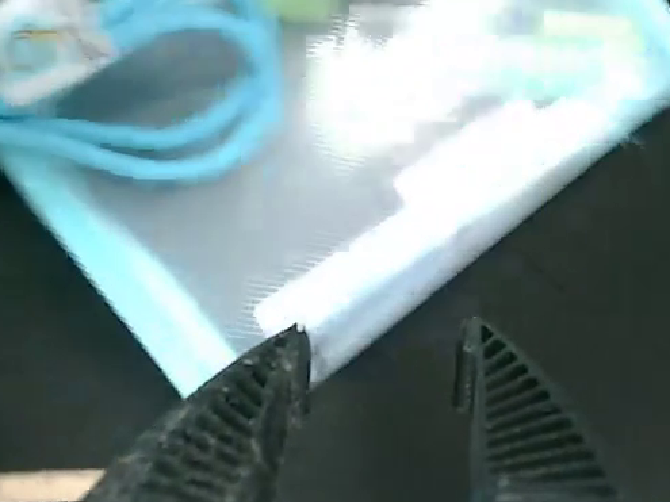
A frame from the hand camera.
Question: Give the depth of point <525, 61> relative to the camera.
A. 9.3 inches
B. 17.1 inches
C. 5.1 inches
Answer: A

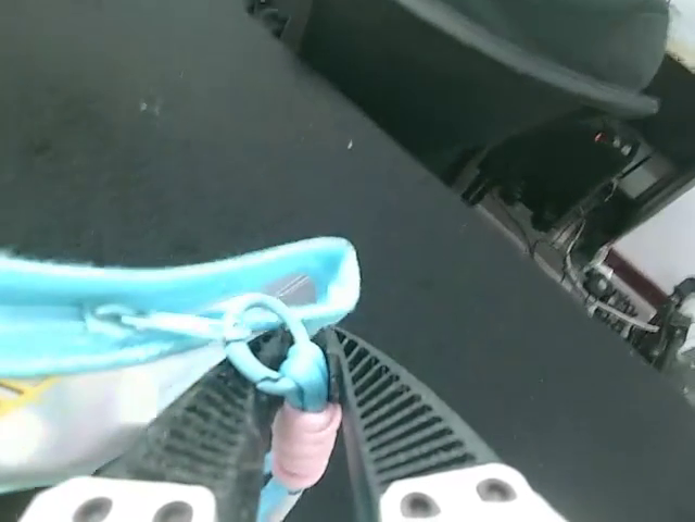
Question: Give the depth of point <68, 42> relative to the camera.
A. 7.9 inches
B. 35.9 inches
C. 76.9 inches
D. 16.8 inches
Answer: D

